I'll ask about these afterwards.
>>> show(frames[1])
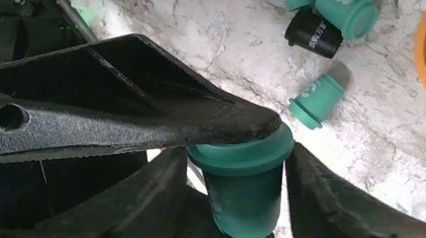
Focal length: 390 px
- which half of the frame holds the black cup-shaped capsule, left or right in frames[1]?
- right
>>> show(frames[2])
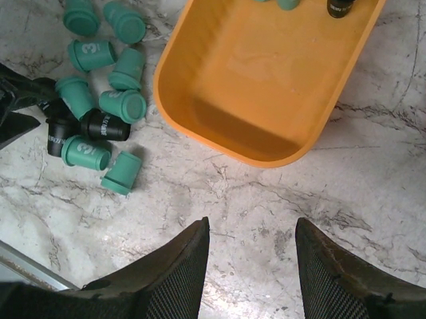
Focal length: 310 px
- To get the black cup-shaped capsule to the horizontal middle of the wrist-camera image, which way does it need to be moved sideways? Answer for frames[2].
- right
